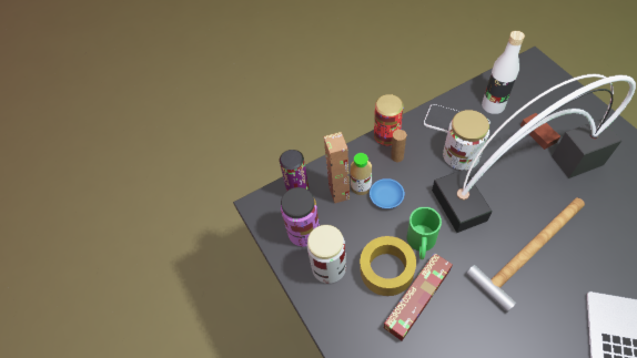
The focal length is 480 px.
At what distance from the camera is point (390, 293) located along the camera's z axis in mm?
980

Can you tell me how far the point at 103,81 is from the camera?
7.428 ft

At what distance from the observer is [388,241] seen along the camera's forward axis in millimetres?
1011

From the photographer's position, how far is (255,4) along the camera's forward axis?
8.173ft

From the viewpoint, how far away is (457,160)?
1.117 meters

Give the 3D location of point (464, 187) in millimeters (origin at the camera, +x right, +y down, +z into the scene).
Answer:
(322, 20, 1044)

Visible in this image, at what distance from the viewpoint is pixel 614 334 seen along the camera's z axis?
2.962 ft

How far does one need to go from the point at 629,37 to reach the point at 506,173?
159.6cm

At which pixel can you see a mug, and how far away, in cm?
(423, 224), 106.8 cm

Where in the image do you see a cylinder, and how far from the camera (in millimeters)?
(398, 145), 1121 millimeters

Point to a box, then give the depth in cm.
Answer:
(337, 166), 100.6 cm

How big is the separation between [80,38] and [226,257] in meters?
1.446

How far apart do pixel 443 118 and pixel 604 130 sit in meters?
0.371

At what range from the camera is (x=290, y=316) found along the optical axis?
1600mm

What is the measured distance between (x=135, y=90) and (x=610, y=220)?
1.938 meters

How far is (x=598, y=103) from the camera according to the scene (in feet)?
4.034

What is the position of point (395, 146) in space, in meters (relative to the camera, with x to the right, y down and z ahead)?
(0.183, -0.075, 1.129)
